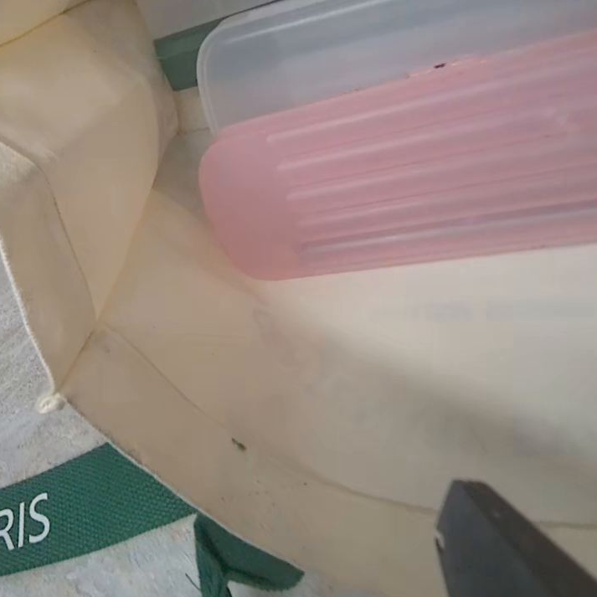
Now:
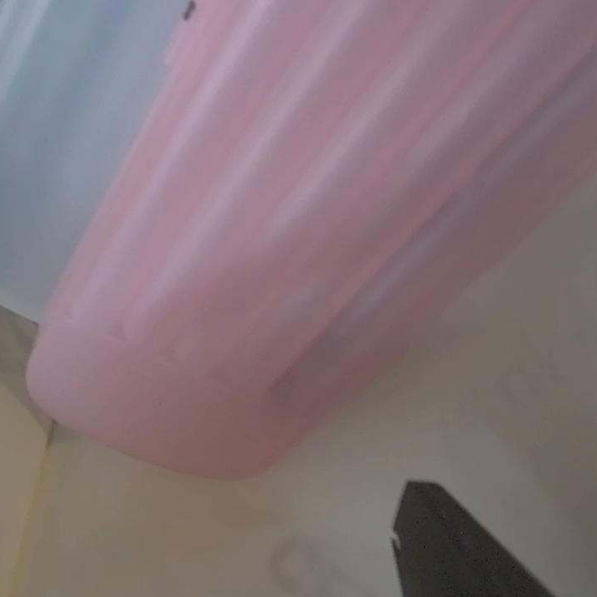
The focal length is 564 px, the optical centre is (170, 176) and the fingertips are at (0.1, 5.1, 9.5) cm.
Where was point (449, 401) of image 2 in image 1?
[374, 307]
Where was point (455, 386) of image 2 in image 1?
[381, 304]
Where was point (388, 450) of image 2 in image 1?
[330, 309]
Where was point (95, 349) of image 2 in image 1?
[259, 162]
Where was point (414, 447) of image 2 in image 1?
[344, 317]
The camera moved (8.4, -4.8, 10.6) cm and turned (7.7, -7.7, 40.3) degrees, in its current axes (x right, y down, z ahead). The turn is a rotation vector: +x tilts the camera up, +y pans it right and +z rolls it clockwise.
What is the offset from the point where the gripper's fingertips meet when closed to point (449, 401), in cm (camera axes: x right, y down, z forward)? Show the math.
Match in image 1: (374, 307)
Lens distortion: small
Without the rotation = (374, 307) rotated by (-7.7, 7.7, -40.3) degrees = (532, 187)
Shift in y = 187 - 401 = -214 px
Pixels from centre = 187 - 176 = 11 px
Depth = (focal length * move down - pixels from centre * move ahead) / shift = (564 * (-4.8) - 11 * 10.6) / (-214) = (-2707.2 - 116.6) / (-214) = -2823.8 / (-214) = 13.2 cm
Right of the camera ≈ 6.5 cm
Down from the camera ≈ 4.9 cm
From the fingertips = (right, down, depth) - fingertips = (6.5, 4.9, 13.2) - (0.1, 5.1, 9.5) = (6.4, -0.2, 3.7) cm
Between the fingers? no
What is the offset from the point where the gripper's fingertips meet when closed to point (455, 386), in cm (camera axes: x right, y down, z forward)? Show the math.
Match in image 1: (381, 304)
Lens distortion: small
Without the rotation = (381, 304) rotated by (-7.7, 7.7, -40.3) degrees = (536, 179)
Shift in y = 179 - 386 = -207 px
Pixels from centre = 179 - 176 = 3 px
Depth = (focal length * move down - pixels from centre * move ahead) / shift = (564 * (-4.8) - 3 * 10.6) / (-207) = (-2707.2 - 31.8) / (-207) = -2739 / (-207) = 13.2 cm
Right of the camera ≈ 6.7 cm
Down from the camera ≈ 4.6 cm
From the fingertips = (right, down, depth) - fingertips = (6.7, 4.6, 13.2) - (0.1, 5.1, 9.5) = (6.6, -0.5, 3.7) cm
Between the fingers? no
